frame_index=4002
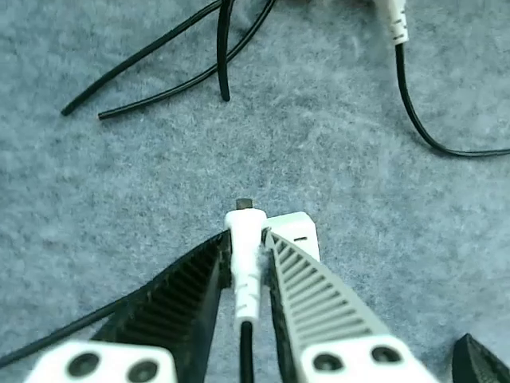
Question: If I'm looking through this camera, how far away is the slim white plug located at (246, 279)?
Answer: ~12.2 cm.

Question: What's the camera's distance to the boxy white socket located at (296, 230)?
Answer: ~18.4 cm.

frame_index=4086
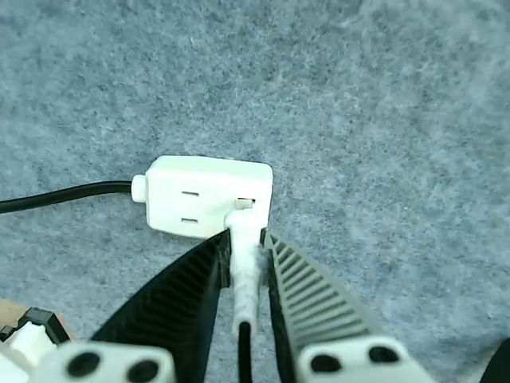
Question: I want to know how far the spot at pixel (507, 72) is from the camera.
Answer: ~10.8 cm.

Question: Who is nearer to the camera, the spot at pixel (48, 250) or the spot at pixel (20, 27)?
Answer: The spot at pixel (20, 27).

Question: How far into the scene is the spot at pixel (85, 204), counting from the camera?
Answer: ~15.7 cm.

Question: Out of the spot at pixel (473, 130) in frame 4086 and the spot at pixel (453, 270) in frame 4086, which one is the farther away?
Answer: The spot at pixel (453, 270) in frame 4086.

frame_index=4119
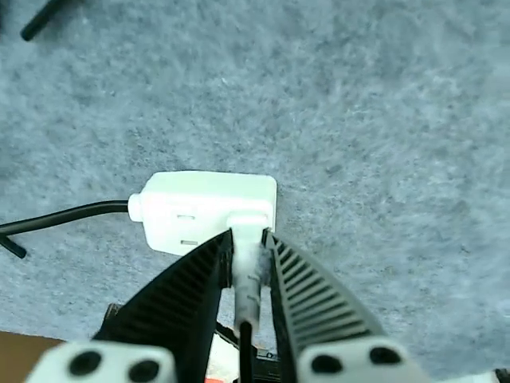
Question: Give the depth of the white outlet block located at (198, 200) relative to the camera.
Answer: ~13.7 cm.

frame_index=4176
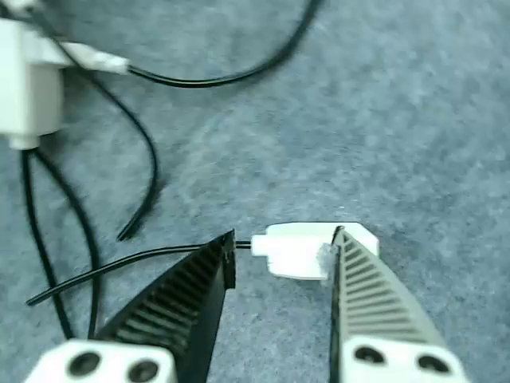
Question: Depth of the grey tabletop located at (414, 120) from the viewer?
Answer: ~16.9 cm.

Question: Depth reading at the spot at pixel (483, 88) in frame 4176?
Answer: ~16.4 cm.

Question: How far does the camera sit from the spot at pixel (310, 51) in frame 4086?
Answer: ~11.3 cm.

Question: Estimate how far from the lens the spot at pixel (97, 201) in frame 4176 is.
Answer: ~18.9 cm.

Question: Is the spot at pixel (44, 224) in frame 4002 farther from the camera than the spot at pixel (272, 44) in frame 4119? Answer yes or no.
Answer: Yes.

